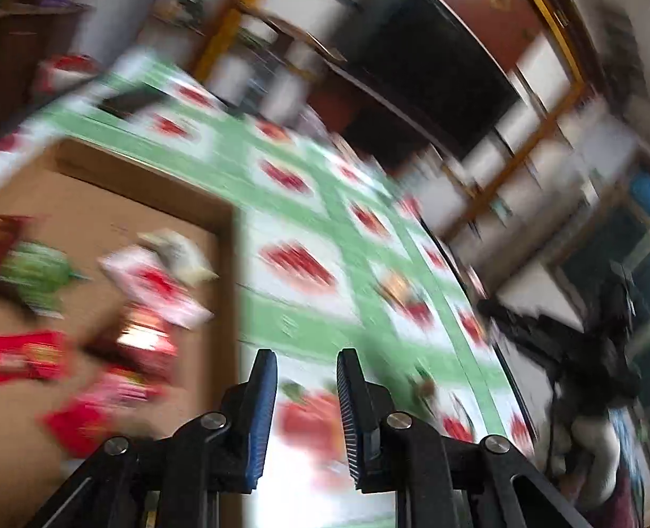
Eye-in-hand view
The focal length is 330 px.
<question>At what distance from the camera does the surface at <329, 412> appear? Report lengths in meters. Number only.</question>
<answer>0.243</answer>
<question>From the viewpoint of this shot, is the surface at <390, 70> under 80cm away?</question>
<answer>No.</answer>
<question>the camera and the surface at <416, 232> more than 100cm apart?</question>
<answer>No.</answer>
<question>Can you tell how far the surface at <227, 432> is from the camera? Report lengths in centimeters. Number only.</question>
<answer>6.9</answer>
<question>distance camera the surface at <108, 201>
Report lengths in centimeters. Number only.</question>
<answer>24.4</answer>
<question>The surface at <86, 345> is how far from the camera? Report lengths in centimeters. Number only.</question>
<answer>15.4</answer>
